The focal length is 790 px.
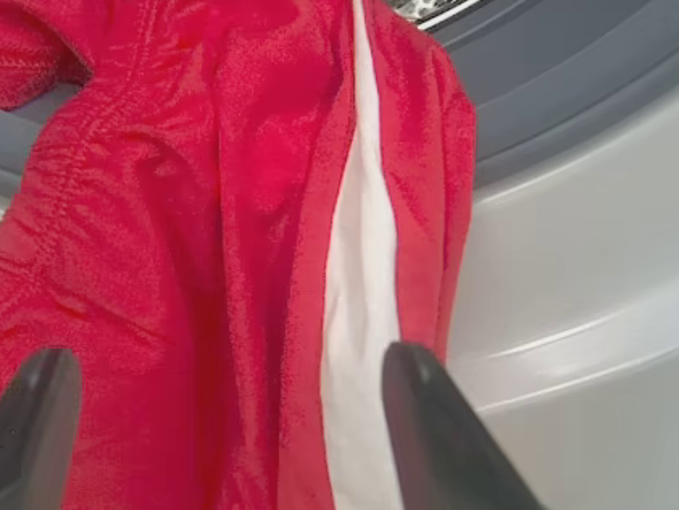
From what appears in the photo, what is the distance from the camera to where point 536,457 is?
0.283 m

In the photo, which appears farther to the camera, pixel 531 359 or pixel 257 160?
pixel 531 359

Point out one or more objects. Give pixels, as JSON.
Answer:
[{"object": "clothes", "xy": [195, 323]}]

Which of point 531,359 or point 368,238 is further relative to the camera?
point 531,359

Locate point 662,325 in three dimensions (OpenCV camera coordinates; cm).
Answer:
(9.5, 2.1, 24.9)

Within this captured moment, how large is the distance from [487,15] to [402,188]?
3.27 inches

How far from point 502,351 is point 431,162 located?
0.098 m

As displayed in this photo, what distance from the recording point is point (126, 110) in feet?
0.615

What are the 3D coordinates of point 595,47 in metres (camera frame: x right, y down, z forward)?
(0.061, -0.050, 0.198)

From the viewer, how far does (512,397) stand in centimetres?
26.3

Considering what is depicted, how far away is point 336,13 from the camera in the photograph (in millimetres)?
198

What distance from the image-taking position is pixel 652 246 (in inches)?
9.40

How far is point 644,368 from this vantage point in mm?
254

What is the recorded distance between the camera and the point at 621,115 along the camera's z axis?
0.212 m

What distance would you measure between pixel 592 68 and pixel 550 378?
0.104 metres

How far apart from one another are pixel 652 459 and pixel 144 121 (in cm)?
21.3

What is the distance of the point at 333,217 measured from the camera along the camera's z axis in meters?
0.182
